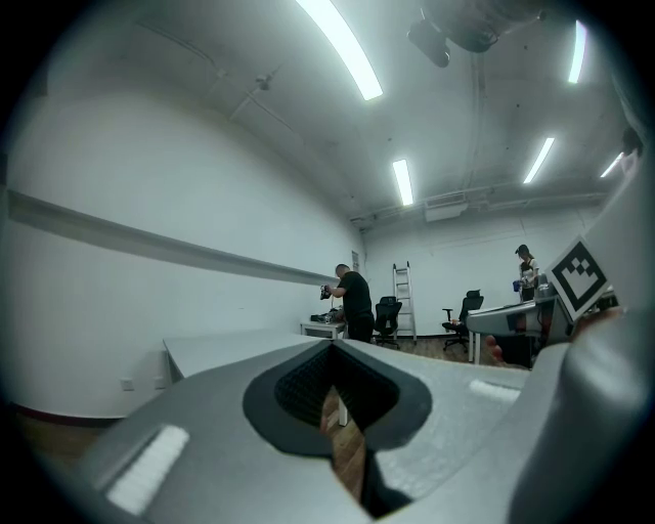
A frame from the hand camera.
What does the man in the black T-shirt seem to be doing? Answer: Handling a device at a table
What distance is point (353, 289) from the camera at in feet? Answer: 5.5 ft
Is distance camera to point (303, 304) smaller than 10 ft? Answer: Yes
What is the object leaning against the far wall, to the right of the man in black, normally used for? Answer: Climbing to reach high places
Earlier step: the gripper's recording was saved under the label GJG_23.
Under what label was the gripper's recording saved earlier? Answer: GJG_23
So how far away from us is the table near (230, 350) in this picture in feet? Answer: 2.5 ft
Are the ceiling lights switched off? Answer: No
